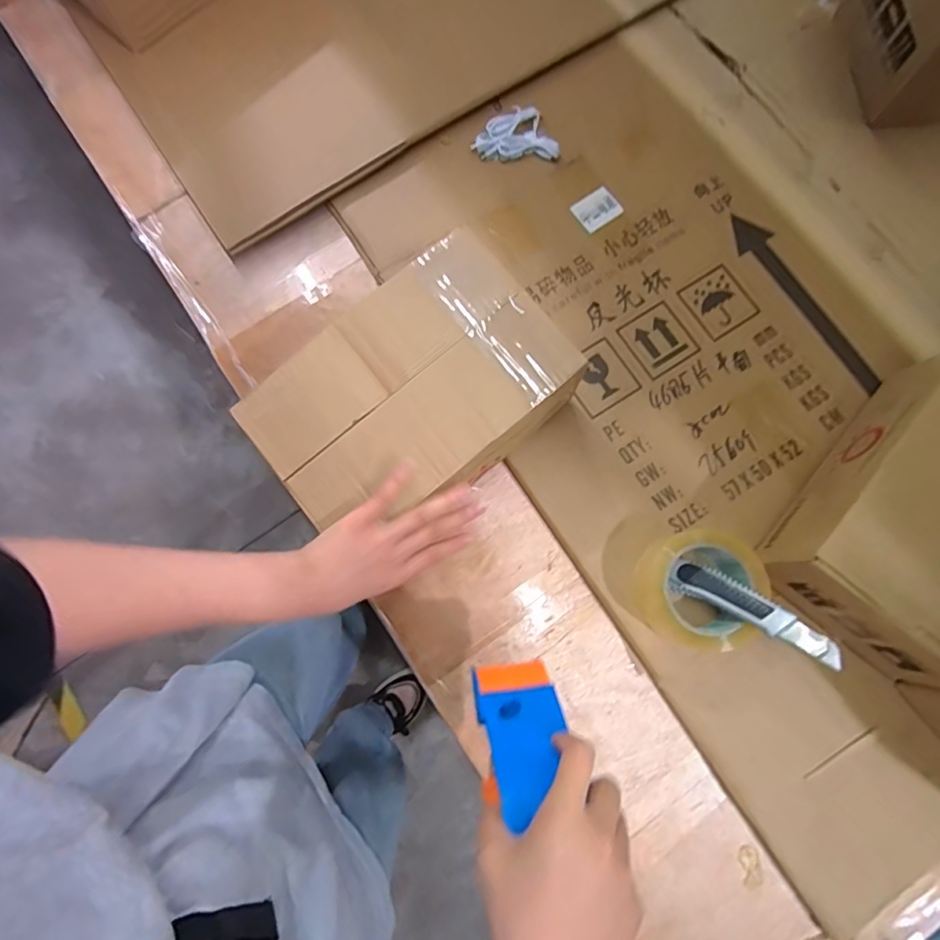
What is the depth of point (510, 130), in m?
0.616
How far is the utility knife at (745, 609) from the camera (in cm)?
46.7
